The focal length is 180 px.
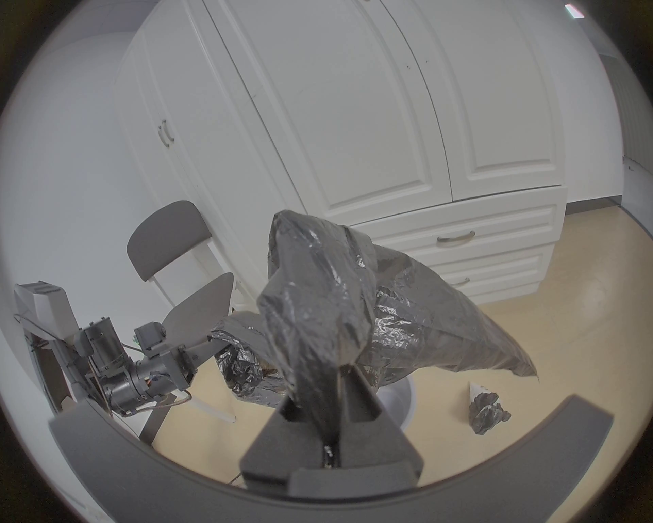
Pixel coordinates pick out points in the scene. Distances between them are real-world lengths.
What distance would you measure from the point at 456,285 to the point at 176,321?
3.209 feet

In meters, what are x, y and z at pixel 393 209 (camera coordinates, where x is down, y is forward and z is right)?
(-0.140, 0.439, 0.180)

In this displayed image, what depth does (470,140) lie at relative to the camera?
27.9cm

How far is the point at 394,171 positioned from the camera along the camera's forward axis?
1.253 feet

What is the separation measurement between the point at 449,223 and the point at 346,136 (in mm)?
343

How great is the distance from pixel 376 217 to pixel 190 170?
690mm

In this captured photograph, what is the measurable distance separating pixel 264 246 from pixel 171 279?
0.586 meters

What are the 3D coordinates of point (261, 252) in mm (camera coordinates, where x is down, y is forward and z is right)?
(-37, 668, -252)

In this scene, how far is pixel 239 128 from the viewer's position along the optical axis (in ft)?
1.295

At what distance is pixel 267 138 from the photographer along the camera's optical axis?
0.400 metres

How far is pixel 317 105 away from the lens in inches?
12.90

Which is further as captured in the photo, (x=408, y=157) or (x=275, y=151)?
(x=275, y=151)

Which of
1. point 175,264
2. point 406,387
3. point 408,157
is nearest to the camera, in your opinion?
point 406,387

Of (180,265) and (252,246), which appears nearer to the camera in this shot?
(252,246)

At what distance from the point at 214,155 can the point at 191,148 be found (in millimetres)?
120

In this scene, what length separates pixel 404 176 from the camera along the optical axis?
1.254 feet

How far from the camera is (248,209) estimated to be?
55.9cm

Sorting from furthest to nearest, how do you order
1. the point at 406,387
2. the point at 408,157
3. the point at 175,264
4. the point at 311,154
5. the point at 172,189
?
1. the point at 175,264
2. the point at 172,189
3. the point at 311,154
4. the point at 408,157
5. the point at 406,387

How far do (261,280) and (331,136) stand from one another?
645 mm

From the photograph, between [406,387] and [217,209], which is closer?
[406,387]

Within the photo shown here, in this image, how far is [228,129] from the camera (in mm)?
402

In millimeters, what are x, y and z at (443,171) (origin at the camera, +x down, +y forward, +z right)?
(-218, 344, 282)

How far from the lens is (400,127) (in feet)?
1.041
